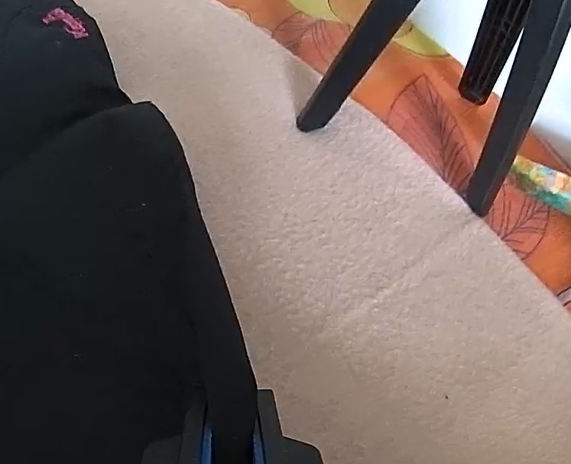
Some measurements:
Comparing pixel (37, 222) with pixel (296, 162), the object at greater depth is pixel (296, 162).
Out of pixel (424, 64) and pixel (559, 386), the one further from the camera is pixel (424, 64).
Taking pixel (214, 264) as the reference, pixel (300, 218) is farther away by 26 mm.
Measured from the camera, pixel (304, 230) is 175 mm away.
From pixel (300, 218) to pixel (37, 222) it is 95 mm.
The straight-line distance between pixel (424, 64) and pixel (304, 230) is 139 mm.
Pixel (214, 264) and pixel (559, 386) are 142 mm apart.
